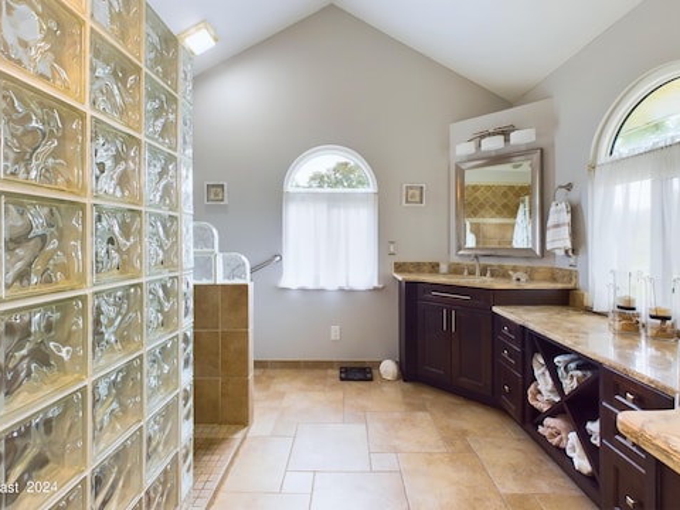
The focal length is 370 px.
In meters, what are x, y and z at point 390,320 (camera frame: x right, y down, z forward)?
(0.49, 0.63, 3.51)

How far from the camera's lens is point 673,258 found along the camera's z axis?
187 centimetres

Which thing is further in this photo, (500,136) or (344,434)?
(500,136)

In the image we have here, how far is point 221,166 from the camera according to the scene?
11.5 ft

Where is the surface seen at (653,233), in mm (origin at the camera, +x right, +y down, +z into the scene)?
(1705, -119, 1970)

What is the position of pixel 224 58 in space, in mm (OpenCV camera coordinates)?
(-1086, -1849, 3455)

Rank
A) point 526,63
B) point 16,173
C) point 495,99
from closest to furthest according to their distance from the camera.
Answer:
1. point 16,173
2. point 526,63
3. point 495,99

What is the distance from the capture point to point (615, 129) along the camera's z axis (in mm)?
2313

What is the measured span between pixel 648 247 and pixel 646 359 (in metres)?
0.89

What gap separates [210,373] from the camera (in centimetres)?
241

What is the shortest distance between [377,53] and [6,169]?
340 centimetres

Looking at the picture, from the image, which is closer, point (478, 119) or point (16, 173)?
point (16, 173)

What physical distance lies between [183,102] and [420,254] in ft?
8.24

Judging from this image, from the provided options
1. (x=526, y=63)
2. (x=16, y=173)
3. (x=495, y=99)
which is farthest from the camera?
(x=495, y=99)

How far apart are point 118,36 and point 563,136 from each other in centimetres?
287

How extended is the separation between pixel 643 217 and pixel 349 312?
7.60ft

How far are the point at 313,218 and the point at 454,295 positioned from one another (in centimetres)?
144

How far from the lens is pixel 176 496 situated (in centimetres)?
147

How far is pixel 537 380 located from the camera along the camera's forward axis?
7.05 ft

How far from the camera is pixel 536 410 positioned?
7.23ft

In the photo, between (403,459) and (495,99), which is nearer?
(403,459)

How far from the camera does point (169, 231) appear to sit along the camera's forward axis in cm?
144

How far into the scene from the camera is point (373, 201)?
3458 mm
